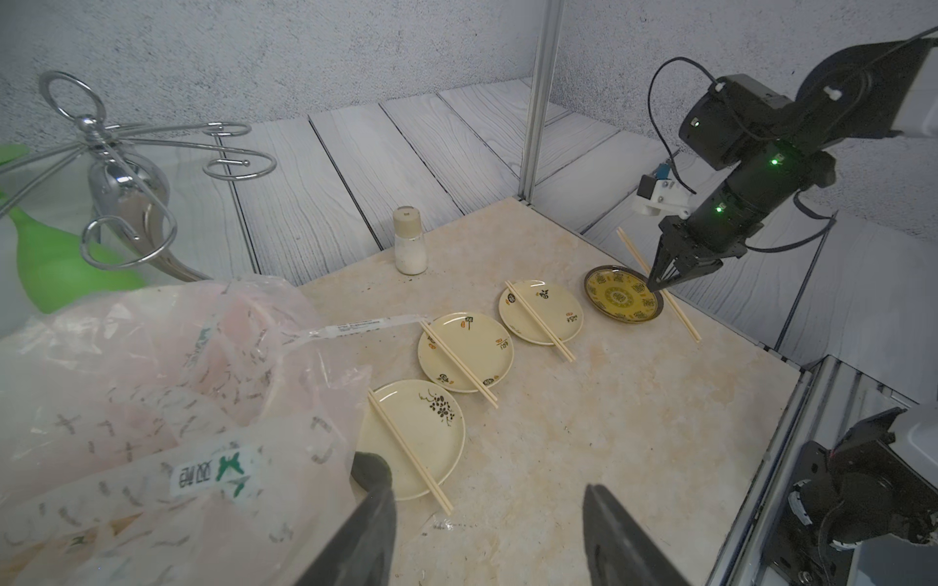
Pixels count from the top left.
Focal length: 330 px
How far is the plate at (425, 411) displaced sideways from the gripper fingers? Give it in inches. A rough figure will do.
3 inches to the left
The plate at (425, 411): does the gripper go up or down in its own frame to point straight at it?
down
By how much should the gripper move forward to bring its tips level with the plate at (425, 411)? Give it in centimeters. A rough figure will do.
approx. 28 centimeters
